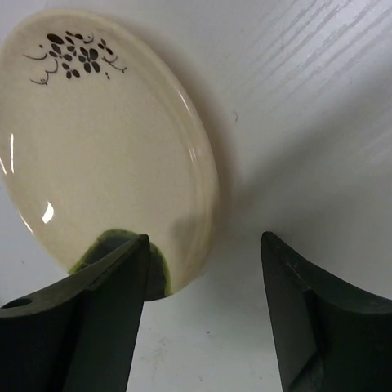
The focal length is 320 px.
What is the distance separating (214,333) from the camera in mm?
190

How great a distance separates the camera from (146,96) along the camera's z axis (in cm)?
14.2

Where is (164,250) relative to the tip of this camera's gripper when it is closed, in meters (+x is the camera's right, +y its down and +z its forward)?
(-0.021, 0.009, 0.024)

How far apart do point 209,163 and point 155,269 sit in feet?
0.246

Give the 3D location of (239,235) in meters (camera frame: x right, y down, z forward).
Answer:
(0.021, 0.019, 0.155)

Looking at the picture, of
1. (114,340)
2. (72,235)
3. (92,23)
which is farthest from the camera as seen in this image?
(72,235)

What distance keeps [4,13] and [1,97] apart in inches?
1.74

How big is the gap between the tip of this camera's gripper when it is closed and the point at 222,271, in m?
0.029

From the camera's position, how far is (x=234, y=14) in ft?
0.395

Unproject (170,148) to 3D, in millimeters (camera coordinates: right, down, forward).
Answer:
(-11, -21, 146)

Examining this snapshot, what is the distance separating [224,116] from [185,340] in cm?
14.5

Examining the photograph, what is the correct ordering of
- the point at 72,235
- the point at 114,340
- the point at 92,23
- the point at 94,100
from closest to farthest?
the point at 114,340 < the point at 92,23 < the point at 94,100 < the point at 72,235

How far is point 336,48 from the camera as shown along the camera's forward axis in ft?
0.352

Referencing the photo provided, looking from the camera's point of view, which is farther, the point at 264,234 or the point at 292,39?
the point at 264,234

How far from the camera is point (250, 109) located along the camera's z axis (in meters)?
0.131

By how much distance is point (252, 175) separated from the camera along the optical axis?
141mm

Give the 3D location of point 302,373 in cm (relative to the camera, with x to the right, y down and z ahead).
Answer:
(2.7, 4.5, 7.9)

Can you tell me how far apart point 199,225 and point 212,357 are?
0.325 ft

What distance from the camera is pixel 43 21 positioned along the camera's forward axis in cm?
15.0

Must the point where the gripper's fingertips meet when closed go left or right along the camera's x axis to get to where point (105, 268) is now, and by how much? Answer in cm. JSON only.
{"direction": "left", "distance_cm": 3.2}

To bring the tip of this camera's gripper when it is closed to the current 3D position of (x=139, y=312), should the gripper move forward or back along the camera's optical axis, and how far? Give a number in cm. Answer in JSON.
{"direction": "back", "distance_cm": 2.0}

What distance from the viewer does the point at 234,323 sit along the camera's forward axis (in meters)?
0.179

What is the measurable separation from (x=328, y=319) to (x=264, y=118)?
0.292ft

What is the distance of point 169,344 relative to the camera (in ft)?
0.706

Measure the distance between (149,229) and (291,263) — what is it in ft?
0.304

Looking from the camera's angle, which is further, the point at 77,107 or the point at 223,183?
the point at 77,107

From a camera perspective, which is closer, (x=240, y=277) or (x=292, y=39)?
(x=292, y=39)
